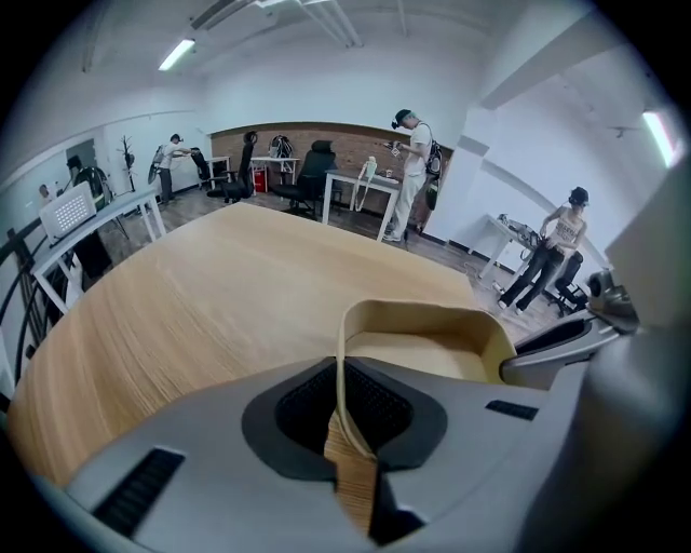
Find the distance between the point at (425, 351) and the camera. I need it in inches. No need to be exact. Number only.
6

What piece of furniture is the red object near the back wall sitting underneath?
The red object is under a small white table.

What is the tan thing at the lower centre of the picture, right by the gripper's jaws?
It looks like an open, shallow tan box or tray with thin raised sides.

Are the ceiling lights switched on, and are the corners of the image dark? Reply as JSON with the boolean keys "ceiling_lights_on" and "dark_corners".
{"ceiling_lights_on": true, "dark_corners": true}

